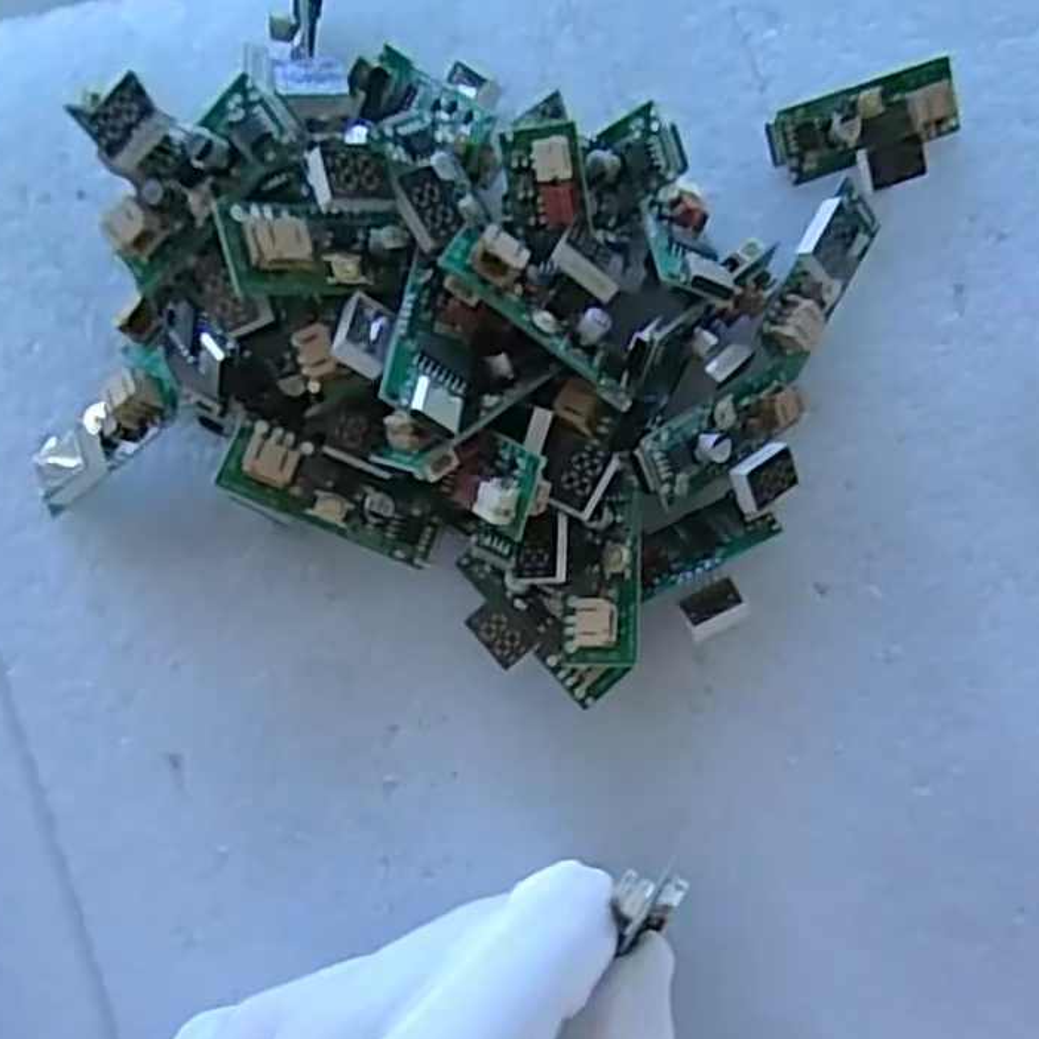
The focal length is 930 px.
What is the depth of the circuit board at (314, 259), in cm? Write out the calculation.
Edge pixels: (221, 246), (412, 256)
Physical size ≈ 3.2 cm
Apparent size = √((412 − 221)² + (256 − 246)²) = 191 px
Distance = focal length × physical size / apparent size = 930 × 3.2 / 191 = 15.6 cm
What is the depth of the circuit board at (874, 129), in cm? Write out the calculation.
Edge pixels: (775, 165), (959, 104)
Physical size ≈ 3.9 cm
Apparent size = √((959 − 775)² + (165 − 104)²) = 194 px
Distance = focal length × physical size / apparent size = 930 × 3.9 / 194 = 18.7 cm
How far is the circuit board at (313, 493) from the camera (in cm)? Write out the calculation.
Edge pixels: (225, 450), (439, 530)
Physical size ≈ 4.1 cm
Apparent size = √((439 − 225)² + (530 − 450)²) = 228 px
Distance = focal length × physical size / apparent size = 930 × 4.1 / 228 = 16.7 cm
